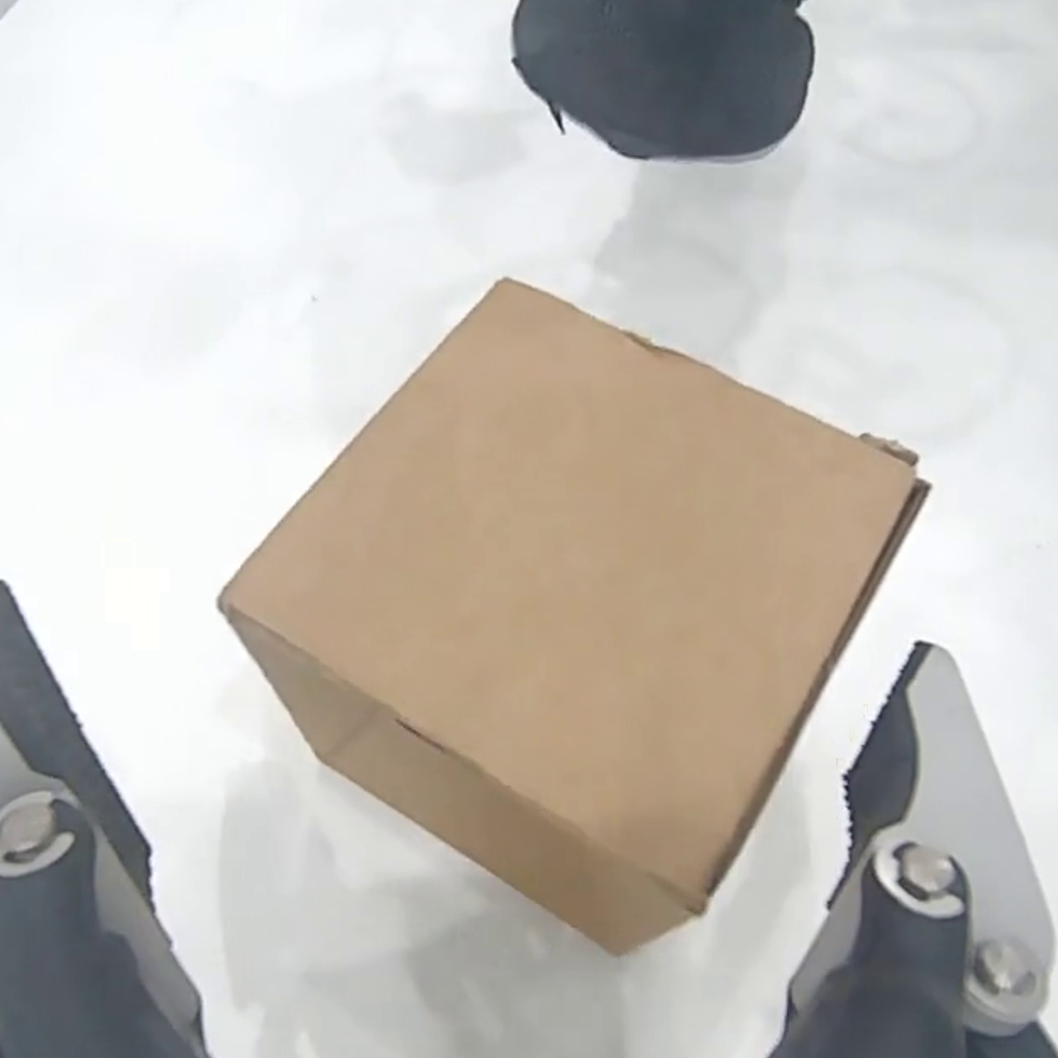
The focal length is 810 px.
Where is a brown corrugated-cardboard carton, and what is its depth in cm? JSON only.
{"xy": [564, 605], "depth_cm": 11.9}
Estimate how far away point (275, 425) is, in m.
0.235
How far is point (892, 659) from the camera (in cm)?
20.0
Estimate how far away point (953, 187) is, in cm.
28.1
